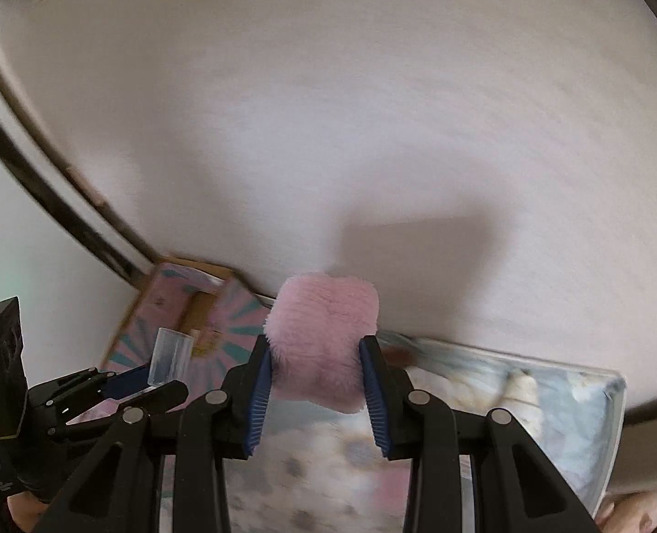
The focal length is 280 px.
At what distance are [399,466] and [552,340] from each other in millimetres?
200

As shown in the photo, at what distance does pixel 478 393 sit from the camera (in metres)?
0.238

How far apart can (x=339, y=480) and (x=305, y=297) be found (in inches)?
9.94

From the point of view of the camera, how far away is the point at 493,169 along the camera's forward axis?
123 millimetres

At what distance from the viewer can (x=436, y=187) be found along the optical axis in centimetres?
15.4

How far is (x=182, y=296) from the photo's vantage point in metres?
0.423

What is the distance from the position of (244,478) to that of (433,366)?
26.4 cm

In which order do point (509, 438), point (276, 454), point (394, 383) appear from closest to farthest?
point (509, 438), point (394, 383), point (276, 454)

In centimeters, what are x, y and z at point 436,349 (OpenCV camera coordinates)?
(11.8, 9.0, 28.3)

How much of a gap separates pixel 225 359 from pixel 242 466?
144mm

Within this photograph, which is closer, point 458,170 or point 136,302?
point 458,170

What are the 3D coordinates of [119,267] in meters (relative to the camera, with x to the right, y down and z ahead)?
(-0.335, 0.002, 0.365)

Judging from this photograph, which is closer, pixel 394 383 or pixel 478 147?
pixel 394 383

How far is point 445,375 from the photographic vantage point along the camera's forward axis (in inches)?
10.47

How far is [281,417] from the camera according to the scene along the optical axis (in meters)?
0.305

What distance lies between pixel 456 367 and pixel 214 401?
0.267 meters

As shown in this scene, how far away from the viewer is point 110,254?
35.3 centimetres

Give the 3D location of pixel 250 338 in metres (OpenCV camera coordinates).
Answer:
(-0.099, 0.092, 0.345)

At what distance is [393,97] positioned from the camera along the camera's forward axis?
11.9cm

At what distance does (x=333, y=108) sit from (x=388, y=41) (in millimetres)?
53

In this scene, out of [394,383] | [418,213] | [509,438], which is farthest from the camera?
[418,213]

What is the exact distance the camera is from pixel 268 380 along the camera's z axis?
9.9cm
